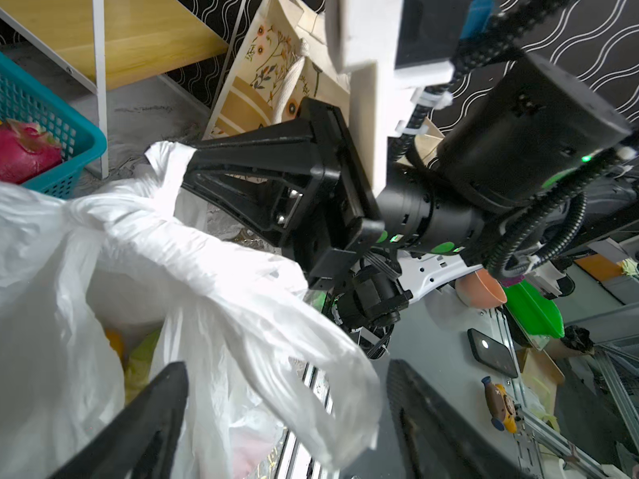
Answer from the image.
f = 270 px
Input: For this image, is the camera closer to the spot at [340, 26] or not, when compared with the spot at [519, 388]?
a. No b. Yes
Output: b
Input: Depth reading at the spot at [514, 302]?
a. 569 mm b. 924 mm c. 1499 mm
Output: c
Input: Depth comparison between the spot at [333, 169] and the spot at [344, 359]: which is farther?
a. the spot at [344, 359] b. the spot at [333, 169]
Output: b
